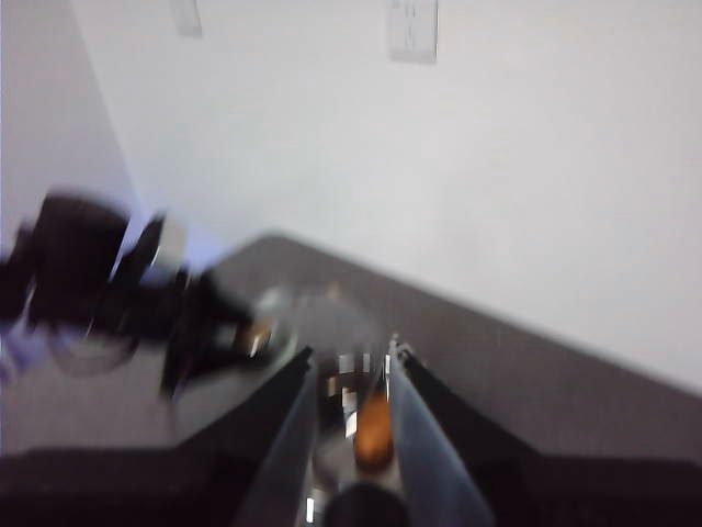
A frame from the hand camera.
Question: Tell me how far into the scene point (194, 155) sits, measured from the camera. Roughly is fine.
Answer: 130 centimetres

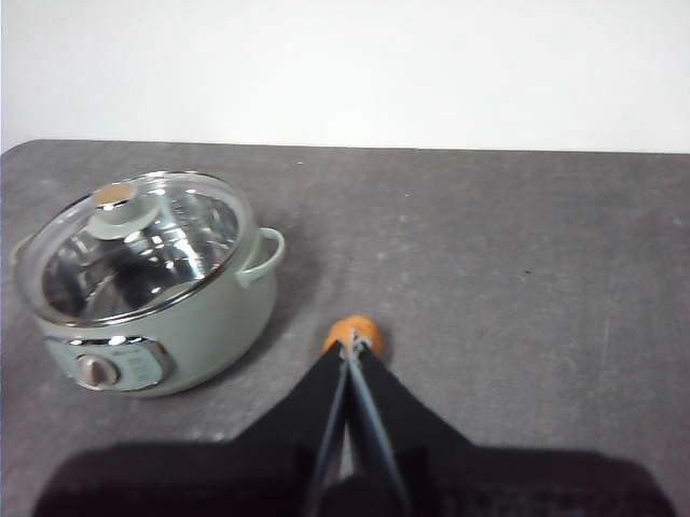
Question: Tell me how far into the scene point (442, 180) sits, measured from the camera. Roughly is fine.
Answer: 75 centimetres

